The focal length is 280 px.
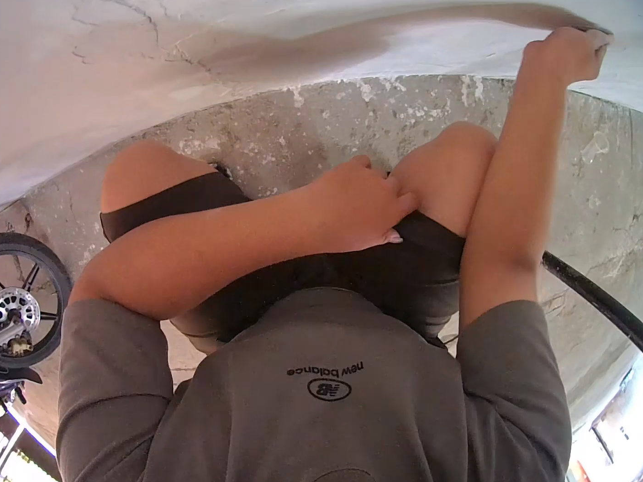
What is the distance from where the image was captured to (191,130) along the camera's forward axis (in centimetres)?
57.8

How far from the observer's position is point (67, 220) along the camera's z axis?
0.609 m

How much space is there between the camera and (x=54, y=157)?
0.472 meters

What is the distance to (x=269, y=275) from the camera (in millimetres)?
417

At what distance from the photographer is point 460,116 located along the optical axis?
0.635 meters

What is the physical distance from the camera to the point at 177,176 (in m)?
0.252

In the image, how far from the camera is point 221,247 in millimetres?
219

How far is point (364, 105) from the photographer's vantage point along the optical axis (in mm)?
606
